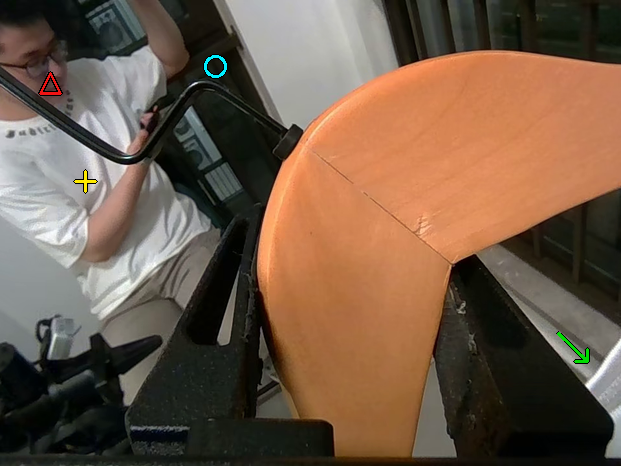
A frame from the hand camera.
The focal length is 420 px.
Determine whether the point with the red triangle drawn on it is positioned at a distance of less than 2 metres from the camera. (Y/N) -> Y
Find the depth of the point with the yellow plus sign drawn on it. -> 1.05 metres
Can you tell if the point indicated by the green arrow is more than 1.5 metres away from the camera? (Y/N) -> N
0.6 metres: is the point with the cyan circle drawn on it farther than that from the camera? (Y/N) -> Y
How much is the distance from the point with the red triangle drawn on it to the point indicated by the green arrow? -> 1.50 metres
